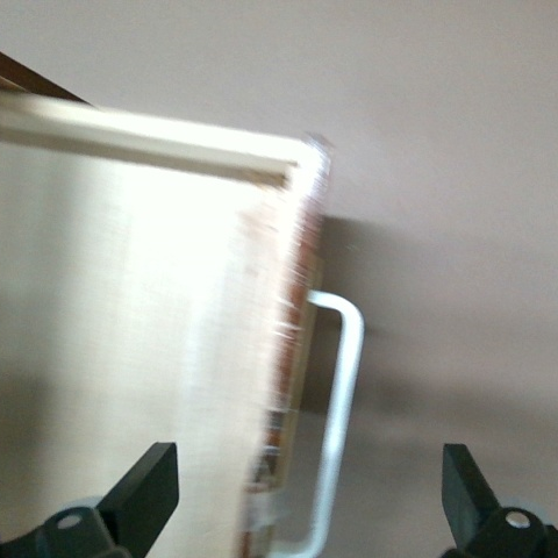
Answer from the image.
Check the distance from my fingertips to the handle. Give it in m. About 0.140 meters
